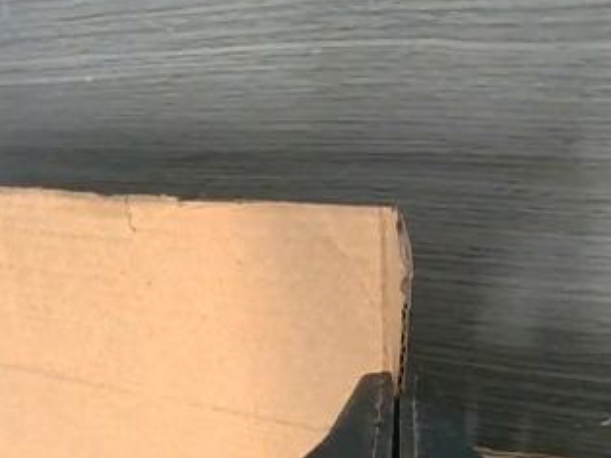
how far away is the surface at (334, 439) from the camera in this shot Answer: 4.2 inches.
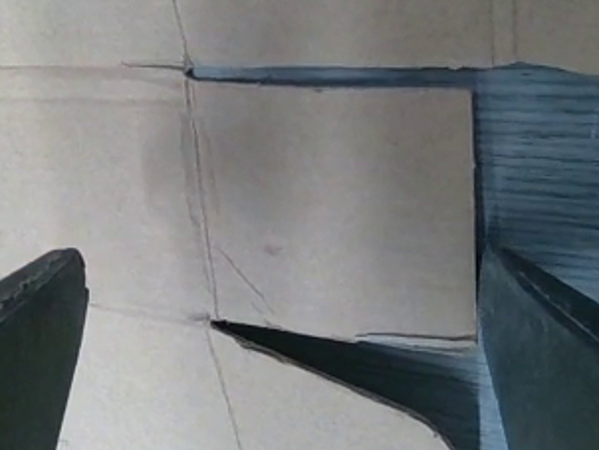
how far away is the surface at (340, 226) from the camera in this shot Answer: 6.2 inches.
